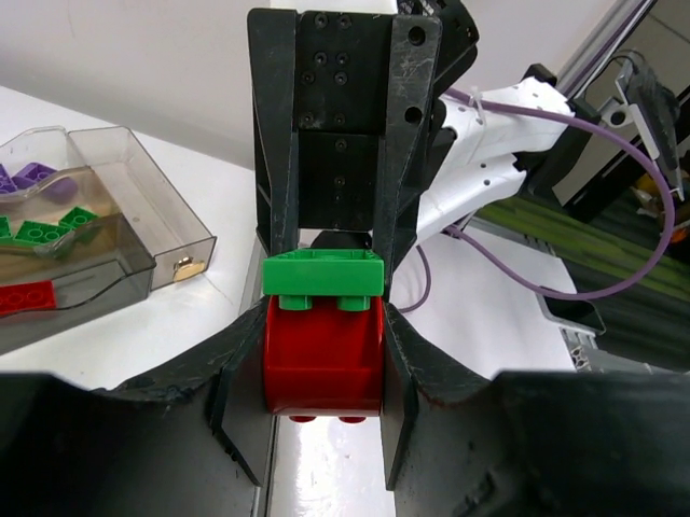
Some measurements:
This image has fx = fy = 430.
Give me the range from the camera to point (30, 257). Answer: From the lens, point (30, 257) is about 42.7 centimeters away.
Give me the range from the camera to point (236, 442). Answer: From the lens, point (236, 442) is about 8.9 centimeters away.
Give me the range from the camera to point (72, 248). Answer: From the lens, point (72, 248) is about 45.7 centimeters away.
